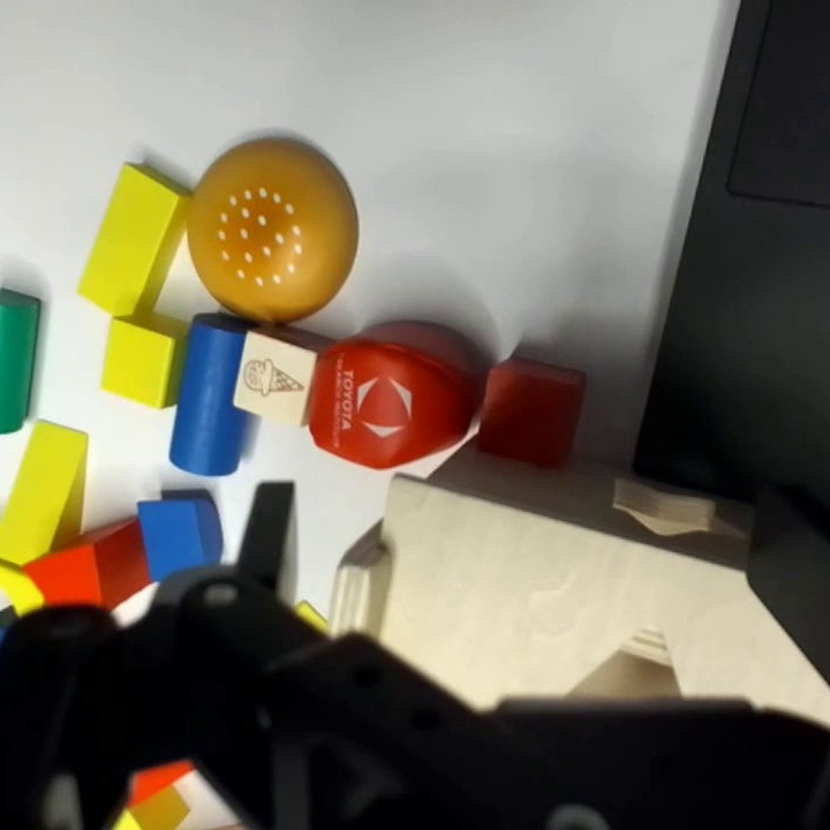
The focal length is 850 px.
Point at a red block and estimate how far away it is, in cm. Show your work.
Pixel: (536, 390)
Edge pixels: (485, 402), (578, 422)
Size in the image = √((578 - 485)² + (422 - 402)²) = 95 px
Physical size ≈ 3.1 cm
Depth = focal length × physical size / size in the image = 850 × 3.1 / 95 = 27.7 cm
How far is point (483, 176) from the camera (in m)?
0.298
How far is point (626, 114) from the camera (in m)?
0.279
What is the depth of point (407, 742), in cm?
8.2
